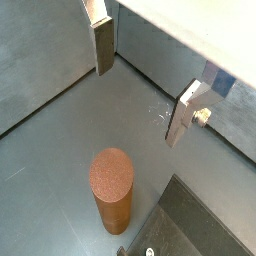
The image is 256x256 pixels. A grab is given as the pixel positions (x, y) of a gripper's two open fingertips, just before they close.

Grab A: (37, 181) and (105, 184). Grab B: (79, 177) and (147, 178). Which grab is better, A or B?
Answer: B

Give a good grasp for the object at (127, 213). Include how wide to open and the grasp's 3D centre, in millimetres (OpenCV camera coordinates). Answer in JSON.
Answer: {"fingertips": [[83, 196], [141, 183]], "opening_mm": 61, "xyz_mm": [-12, 48, 164]}

